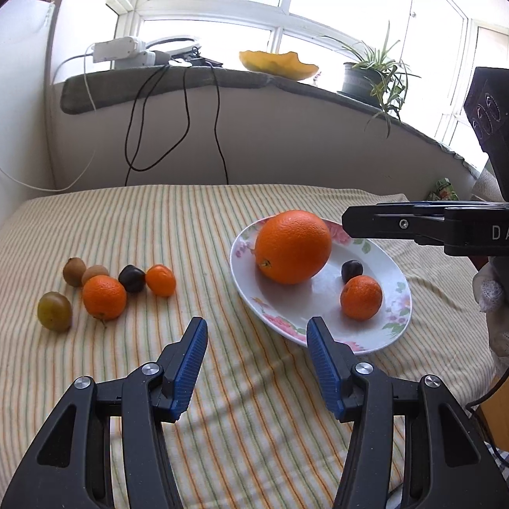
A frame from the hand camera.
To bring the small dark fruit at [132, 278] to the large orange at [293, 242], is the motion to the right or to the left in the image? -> right
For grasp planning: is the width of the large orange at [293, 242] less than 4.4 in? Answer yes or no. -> Yes
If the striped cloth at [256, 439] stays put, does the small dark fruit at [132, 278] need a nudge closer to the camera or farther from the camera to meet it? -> closer
